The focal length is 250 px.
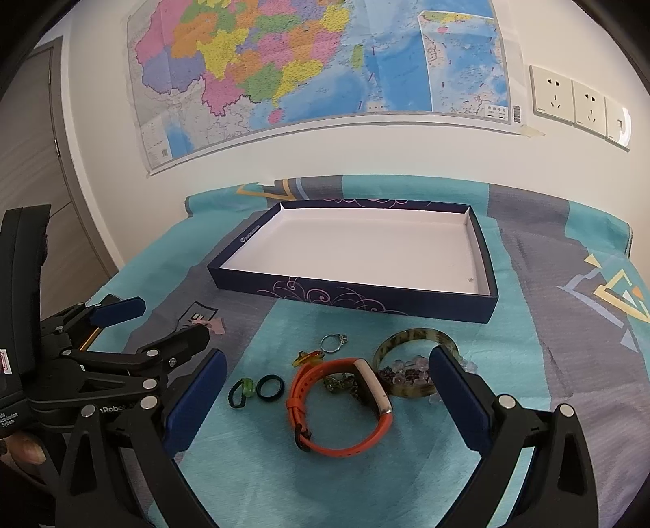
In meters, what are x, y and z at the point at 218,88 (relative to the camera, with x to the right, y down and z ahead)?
(-0.226, -0.404, 0.370)

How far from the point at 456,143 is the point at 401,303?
30.2cm

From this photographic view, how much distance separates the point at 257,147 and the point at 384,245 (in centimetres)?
34.4

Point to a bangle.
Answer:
(410, 345)

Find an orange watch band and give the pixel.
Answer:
(337, 406)

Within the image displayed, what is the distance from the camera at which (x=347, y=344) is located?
19.5cm

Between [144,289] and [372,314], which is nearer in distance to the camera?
[372,314]

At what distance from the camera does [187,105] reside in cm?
41.3

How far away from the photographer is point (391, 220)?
339 millimetres

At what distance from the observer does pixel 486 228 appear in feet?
0.947

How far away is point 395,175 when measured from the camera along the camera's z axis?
38.6 cm

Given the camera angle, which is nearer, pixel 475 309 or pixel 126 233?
pixel 475 309

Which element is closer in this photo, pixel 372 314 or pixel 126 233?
pixel 372 314

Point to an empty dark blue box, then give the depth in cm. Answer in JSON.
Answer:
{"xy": [365, 298], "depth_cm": 21.0}

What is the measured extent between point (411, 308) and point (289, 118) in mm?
395

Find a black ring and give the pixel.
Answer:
(269, 388)

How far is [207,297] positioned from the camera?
272mm

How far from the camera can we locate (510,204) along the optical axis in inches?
12.34

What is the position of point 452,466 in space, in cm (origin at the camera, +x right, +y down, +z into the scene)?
(7.5, 11.1, 10.4)

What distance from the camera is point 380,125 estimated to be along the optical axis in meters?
0.343

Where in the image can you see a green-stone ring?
[241, 390]

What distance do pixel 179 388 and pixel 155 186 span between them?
2.651ft

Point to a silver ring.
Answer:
(333, 342)
